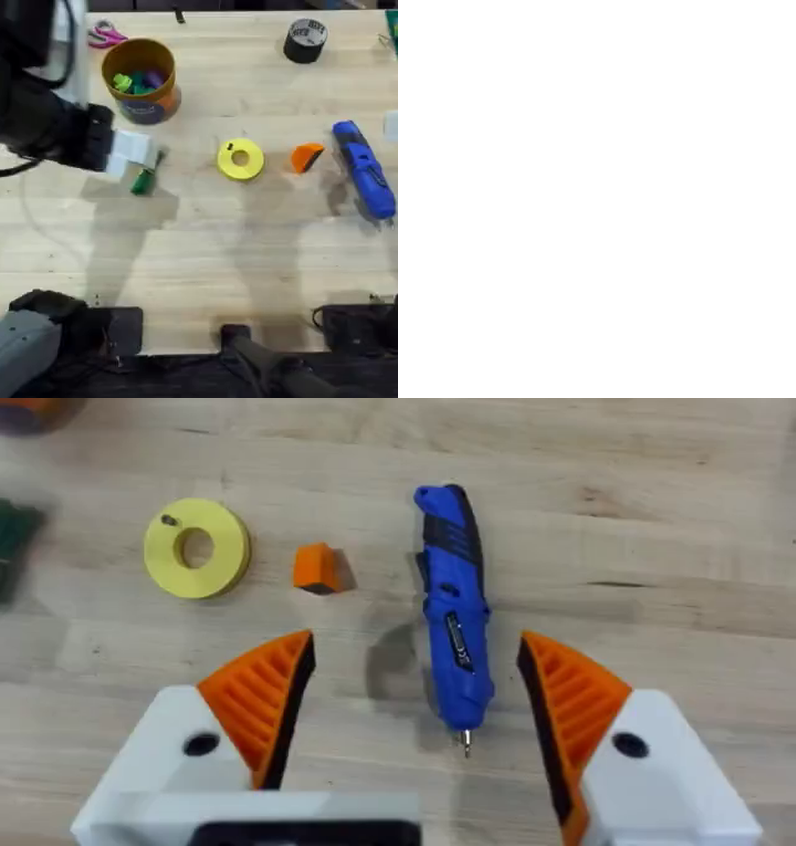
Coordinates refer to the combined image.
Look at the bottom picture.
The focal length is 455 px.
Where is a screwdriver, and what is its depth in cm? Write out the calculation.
Position in the image: (450, 610)
Opposite edges: (439, 485), (471, 729)
Size in pixels = √((471 - 439)² + (729 - 485)²) = 246 px
Real size ≈ 20.4 cm
Depth = focal length × real size / size in pixels = 455 × 20.4 / 246 = 37.7 cm
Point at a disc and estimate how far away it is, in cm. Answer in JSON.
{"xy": [194, 548], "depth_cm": 41.6}
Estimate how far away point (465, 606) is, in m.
0.371
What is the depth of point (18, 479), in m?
0.424
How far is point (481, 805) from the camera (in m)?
0.406
